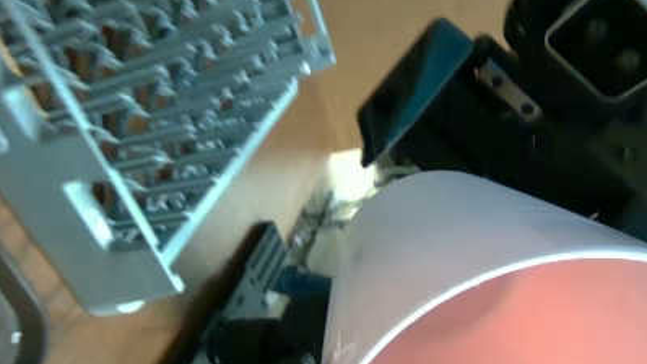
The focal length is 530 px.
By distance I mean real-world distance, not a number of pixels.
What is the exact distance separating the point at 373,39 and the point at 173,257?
1.820 ft

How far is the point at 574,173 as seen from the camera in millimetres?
249

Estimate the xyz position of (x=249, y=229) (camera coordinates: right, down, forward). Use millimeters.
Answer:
(-98, 64, 693)

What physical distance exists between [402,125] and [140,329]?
0.382 metres

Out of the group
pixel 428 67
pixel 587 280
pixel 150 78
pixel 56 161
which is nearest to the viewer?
pixel 587 280

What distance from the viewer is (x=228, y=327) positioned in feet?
1.794

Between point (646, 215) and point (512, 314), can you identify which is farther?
point (646, 215)

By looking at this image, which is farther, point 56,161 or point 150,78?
point 150,78

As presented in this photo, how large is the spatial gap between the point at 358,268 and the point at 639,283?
56 mm

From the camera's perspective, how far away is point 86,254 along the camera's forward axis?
1.293 ft

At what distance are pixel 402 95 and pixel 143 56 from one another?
386mm

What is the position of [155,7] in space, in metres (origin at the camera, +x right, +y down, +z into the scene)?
(-0.172, -0.178, 0.544)

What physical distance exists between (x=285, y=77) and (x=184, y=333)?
1.226 ft

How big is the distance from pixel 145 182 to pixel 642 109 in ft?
1.368

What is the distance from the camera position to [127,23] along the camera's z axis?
0.502 metres

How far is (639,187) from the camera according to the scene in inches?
9.62

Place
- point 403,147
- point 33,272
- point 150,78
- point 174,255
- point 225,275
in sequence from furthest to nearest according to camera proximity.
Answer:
point 225,275
point 174,255
point 150,78
point 33,272
point 403,147

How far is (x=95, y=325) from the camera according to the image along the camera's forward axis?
0.441m

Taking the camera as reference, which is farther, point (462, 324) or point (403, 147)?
point (403, 147)

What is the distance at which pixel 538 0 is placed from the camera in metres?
0.285

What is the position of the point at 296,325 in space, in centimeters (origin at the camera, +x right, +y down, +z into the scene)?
(-2.6, 13.6, 49.3)

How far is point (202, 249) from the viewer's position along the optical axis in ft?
1.947

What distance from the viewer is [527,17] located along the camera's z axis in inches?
11.43
